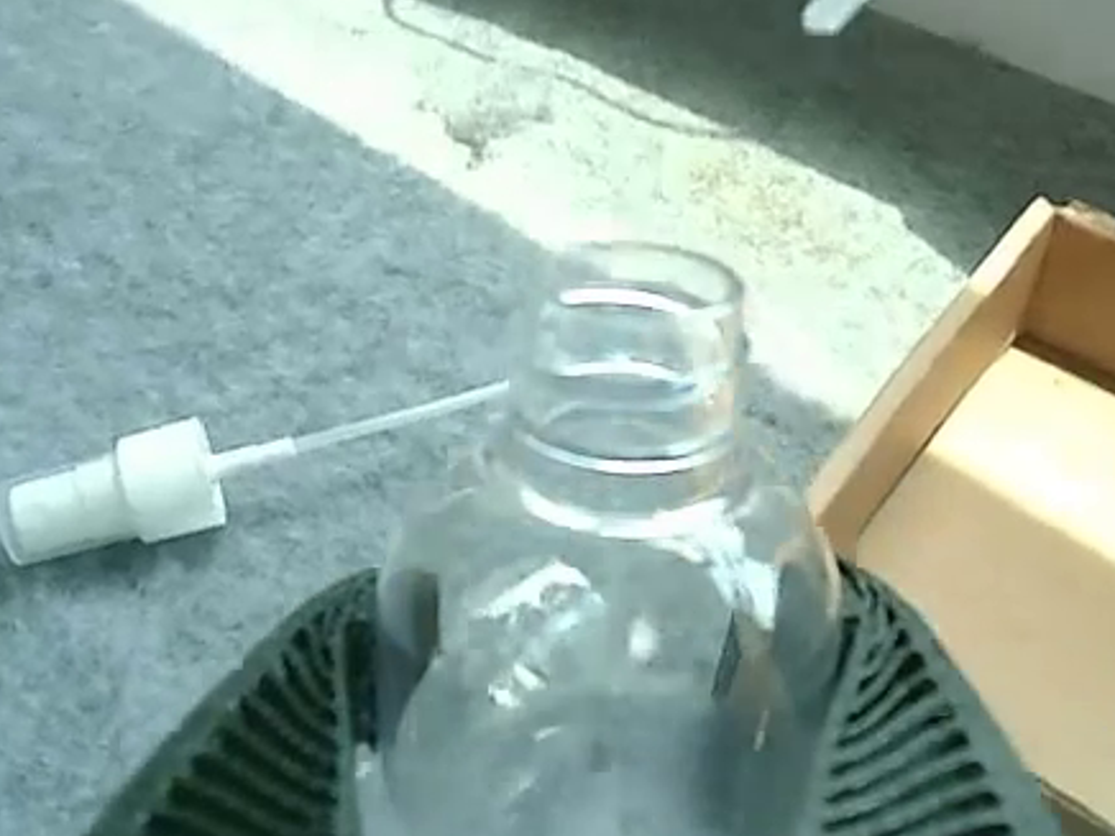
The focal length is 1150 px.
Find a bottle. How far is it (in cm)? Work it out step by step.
Location: (607, 617)
Edges: (379, 609), (837, 609)
Span in pixels = 837 - 379 = 458 px
True span ≈ 4.4 cm
Depth = focal length * true span / span in pixels = 1150 * 4.4 / 458 = 11.0 cm
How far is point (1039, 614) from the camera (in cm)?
24.9
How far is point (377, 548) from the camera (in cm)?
24.6
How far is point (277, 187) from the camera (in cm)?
33.1
